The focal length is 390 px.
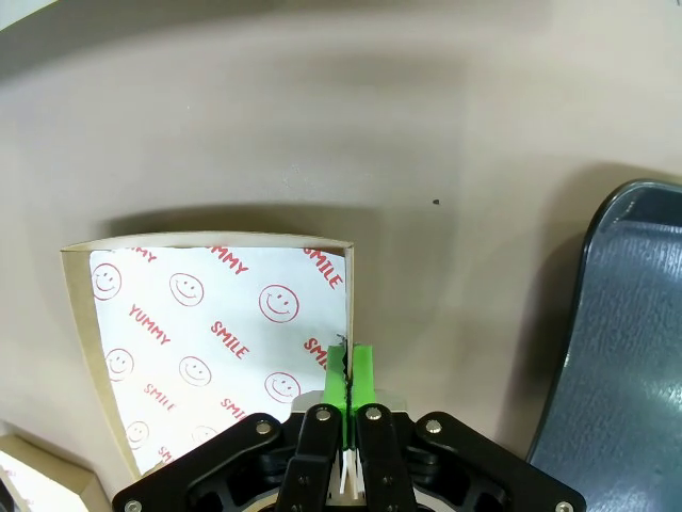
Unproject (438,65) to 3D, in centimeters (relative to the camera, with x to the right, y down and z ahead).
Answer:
(3.8, -7.8, 13.4)

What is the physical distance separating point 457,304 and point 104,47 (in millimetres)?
205

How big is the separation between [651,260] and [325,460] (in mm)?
169

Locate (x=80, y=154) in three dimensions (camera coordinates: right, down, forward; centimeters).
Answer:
(-12.9, -5.5, 15.5)

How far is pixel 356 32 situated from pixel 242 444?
5.79 inches

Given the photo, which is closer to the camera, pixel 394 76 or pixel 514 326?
pixel 394 76

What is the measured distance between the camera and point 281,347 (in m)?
0.156

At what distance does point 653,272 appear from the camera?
143 millimetres

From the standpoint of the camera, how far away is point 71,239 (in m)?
0.168

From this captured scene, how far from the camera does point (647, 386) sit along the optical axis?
159 mm

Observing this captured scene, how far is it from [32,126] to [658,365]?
36.5 cm

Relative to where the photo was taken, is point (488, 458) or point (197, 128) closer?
point (488, 458)

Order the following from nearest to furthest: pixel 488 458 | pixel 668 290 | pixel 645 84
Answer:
pixel 488 458
pixel 645 84
pixel 668 290

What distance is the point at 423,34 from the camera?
5.16 inches

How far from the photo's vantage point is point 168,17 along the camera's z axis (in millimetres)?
135

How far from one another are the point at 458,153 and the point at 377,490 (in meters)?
0.122

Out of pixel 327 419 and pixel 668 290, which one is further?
pixel 668 290

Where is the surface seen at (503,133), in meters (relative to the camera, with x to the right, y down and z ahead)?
(0.064, -0.052, 0.139)

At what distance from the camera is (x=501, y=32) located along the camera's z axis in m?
0.127

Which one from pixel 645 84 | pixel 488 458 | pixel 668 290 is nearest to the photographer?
pixel 488 458

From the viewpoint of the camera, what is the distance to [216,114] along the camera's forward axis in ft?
0.480

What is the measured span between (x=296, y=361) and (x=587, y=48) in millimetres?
186

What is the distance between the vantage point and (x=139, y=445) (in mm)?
174
